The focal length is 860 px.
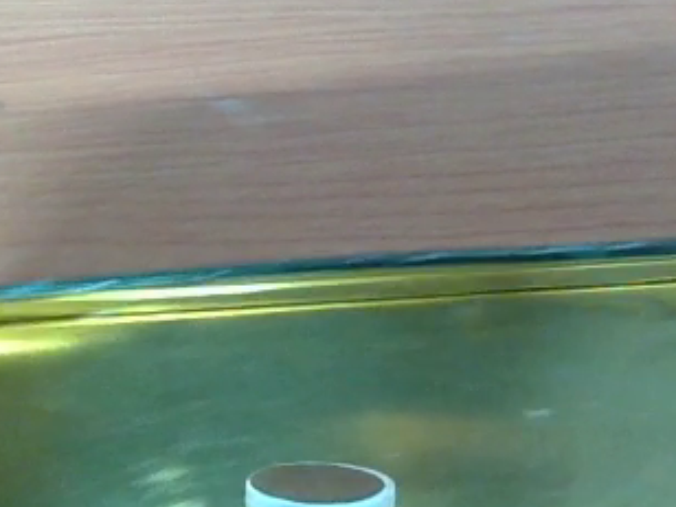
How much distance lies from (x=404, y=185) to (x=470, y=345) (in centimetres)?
3.1

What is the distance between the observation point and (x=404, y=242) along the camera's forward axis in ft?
0.511

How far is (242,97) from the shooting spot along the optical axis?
0.164 meters

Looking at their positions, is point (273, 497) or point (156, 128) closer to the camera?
point (273, 497)

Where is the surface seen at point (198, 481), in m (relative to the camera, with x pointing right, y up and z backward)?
(-0.025, -0.041, -0.153)

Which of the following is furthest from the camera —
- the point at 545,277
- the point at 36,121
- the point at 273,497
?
the point at 36,121

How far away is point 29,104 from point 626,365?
123 millimetres

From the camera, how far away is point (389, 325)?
0.153 metres

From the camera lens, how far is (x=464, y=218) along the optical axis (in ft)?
0.508

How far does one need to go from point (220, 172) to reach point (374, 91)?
32 millimetres

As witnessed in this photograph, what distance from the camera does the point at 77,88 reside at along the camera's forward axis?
168 millimetres

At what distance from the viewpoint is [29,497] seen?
0.517 feet

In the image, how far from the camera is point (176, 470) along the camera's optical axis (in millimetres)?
154

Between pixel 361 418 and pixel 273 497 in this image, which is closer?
pixel 273 497

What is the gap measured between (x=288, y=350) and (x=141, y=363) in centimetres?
2.8

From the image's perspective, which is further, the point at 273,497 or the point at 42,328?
the point at 42,328

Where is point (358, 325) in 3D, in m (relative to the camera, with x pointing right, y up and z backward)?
(0.004, -0.013, -0.154)

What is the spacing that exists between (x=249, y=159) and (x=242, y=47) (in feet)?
0.072

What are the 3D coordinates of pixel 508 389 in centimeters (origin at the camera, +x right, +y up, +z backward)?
(2.9, -2.4, -14.9)

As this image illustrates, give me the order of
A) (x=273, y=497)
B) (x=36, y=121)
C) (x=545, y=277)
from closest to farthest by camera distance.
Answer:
(x=273, y=497), (x=545, y=277), (x=36, y=121)

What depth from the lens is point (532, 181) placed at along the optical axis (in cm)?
15.5

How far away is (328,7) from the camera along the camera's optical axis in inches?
6.47
